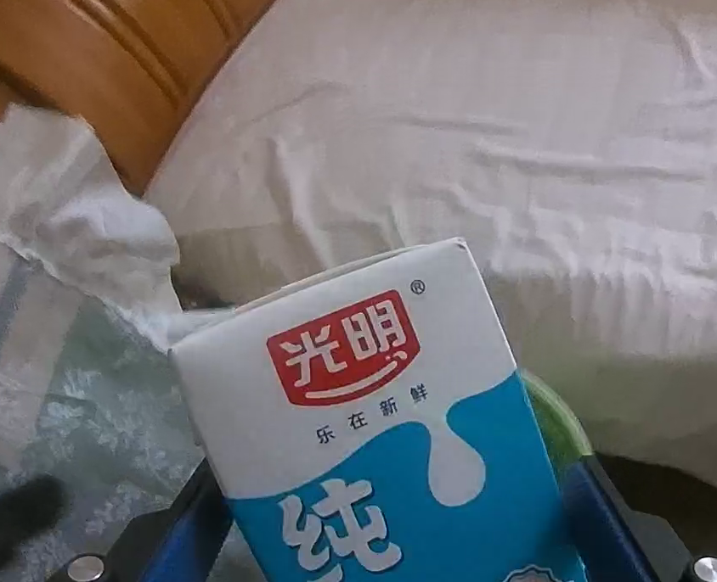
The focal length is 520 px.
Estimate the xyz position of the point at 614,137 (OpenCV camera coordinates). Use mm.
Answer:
(294, -185, 541)

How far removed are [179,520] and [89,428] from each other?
33.3cm

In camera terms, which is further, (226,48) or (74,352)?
(226,48)

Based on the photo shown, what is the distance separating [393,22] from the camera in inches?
31.23

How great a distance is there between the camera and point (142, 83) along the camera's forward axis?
0.79 meters

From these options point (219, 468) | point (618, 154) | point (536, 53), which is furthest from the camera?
point (536, 53)

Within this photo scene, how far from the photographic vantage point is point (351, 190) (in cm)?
63.7

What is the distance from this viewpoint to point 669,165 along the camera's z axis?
0.50 meters

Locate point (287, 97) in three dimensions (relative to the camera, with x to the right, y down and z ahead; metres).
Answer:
(-0.114, -0.306, 0.783)

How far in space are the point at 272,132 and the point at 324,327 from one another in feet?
2.33

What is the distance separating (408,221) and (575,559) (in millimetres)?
507

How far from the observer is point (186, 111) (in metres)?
0.88

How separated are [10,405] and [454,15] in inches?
31.13

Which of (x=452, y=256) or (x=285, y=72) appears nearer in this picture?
(x=452, y=256)

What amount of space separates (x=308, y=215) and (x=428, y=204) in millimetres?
152

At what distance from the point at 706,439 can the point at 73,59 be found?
98.3 cm

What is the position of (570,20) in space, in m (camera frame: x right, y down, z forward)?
(0.306, -0.412, 0.662)

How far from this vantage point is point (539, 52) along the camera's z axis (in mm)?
648

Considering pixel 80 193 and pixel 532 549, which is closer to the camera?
pixel 532 549

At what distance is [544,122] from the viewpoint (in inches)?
23.02

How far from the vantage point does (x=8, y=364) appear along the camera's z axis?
1.008ft

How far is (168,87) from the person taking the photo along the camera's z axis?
2.728ft

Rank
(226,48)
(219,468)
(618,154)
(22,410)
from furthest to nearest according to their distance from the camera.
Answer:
(226,48)
(618,154)
(22,410)
(219,468)
